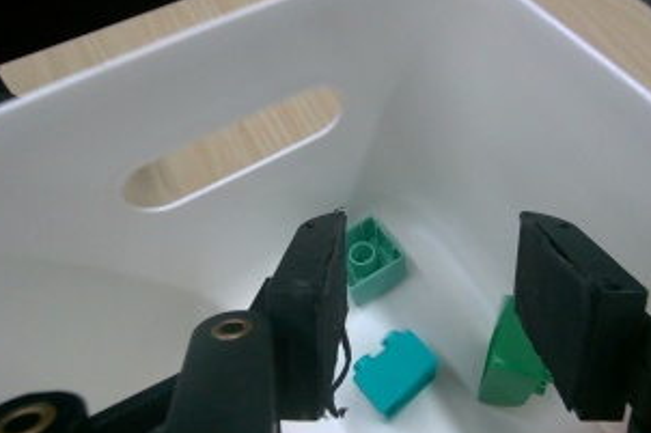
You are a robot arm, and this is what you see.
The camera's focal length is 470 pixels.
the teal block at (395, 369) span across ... 32 millimetres
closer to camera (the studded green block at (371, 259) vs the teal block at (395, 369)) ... The teal block
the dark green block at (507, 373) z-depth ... 179 millimetres
